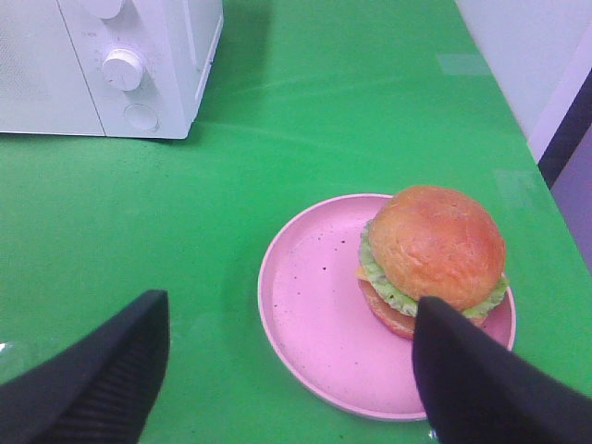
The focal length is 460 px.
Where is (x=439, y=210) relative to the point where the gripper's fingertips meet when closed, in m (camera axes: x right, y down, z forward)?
(0.104, -0.027, 0.216)

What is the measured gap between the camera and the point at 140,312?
0.326ft

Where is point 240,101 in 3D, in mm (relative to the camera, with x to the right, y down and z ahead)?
(-73, -133, 597)

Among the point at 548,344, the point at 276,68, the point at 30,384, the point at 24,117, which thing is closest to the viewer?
the point at 30,384

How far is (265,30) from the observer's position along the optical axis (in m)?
0.715

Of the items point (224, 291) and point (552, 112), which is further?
point (552, 112)

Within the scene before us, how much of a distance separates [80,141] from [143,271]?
8.02 inches

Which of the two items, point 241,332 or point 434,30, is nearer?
point 241,332

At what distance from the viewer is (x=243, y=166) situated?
20.49 inches

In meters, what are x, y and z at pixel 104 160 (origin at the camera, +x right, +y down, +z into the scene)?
(-0.214, -0.049, 0.519)

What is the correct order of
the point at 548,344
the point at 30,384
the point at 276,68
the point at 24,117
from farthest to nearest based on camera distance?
1. the point at 276,68
2. the point at 24,117
3. the point at 548,344
4. the point at 30,384

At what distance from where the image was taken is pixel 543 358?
15.08 inches

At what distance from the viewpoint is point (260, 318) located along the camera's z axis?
40.1 cm

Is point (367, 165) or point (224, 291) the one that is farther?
point (367, 165)

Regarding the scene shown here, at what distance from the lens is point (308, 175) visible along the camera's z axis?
1.689 feet

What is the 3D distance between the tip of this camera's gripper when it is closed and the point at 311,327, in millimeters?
280

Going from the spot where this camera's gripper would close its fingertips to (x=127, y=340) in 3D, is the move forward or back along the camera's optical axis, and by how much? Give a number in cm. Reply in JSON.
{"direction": "back", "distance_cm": 3.2}

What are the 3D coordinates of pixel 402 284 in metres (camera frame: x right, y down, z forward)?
(0.079, 0.060, 0.347)

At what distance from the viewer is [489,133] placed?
1.863 ft

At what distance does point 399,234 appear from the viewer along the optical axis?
0.345m

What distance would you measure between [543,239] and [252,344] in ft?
0.998

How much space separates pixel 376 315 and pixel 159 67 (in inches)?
12.22

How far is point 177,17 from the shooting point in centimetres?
45.7

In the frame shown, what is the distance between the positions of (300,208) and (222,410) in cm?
20.9

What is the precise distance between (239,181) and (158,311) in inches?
15.87

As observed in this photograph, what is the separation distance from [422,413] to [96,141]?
440 mm

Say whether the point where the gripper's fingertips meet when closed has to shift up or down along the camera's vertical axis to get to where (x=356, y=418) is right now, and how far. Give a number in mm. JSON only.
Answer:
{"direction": "down", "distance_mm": 129}
